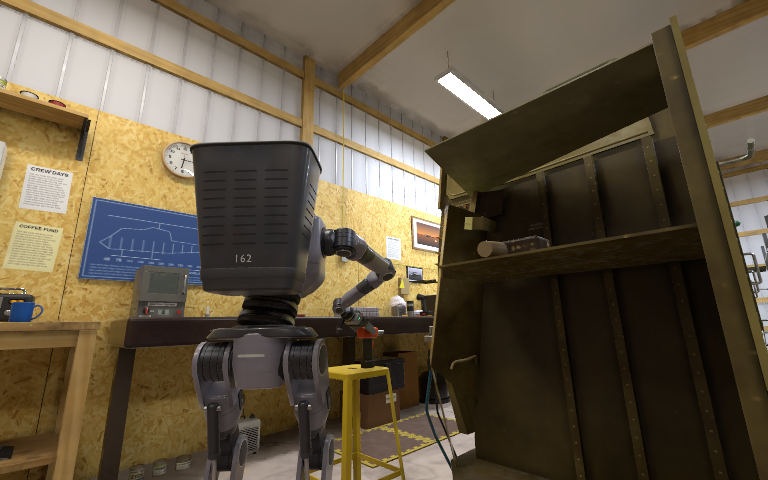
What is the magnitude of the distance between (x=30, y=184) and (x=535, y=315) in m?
2.907

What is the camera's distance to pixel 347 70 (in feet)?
13.152

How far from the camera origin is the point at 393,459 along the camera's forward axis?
222.8 cm

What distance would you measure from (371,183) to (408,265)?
3.704 feet

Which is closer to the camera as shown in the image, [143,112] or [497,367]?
[497,367]

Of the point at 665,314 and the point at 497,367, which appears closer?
the point at 665,314

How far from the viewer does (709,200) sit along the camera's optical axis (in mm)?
559

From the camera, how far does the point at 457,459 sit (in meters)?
1.284

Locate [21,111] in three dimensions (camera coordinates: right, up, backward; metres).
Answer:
(-2.231, 0.791, -2.129)

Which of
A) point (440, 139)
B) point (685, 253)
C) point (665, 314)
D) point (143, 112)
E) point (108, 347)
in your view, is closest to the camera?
point (685, 253)

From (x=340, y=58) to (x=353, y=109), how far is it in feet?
1.942

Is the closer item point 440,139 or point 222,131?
point 222,131

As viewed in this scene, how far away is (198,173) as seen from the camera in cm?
104.1

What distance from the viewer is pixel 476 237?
1379 mm

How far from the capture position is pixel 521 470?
1171 mm

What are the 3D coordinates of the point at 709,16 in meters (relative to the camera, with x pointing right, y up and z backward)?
(3.289, 2.259, -3.497)

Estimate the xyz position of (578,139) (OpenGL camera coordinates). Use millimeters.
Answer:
(588, 304, -1046)

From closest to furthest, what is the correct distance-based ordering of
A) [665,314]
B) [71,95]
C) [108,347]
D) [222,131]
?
[665,314]
[108,347]
[71,95]
[222,131]

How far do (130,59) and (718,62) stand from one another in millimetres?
6179

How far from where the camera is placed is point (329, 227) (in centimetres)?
364.5

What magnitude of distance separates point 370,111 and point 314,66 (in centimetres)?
88.0

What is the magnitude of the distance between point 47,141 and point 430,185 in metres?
4.112

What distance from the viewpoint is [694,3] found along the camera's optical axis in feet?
10.984
